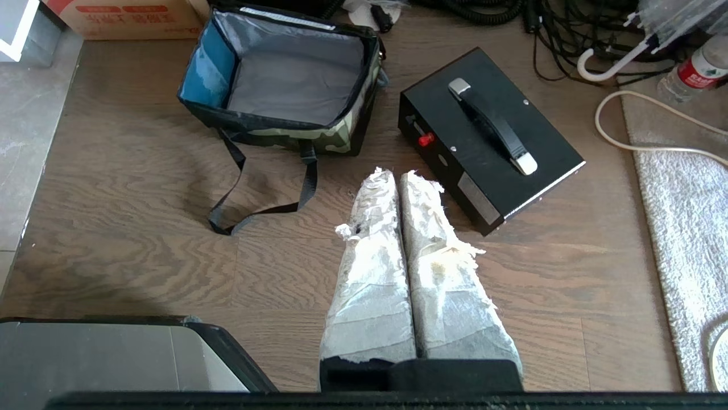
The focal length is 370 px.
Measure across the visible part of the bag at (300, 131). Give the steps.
Real size ≈ 30.6 cm
Edges: (189, 109), (361, 144)
Size in pixels = sqrt((361 - 189)^2 + (144 - 109)^2) = 176 px
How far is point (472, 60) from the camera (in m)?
0.63
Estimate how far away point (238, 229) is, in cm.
70.8
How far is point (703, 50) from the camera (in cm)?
64.5
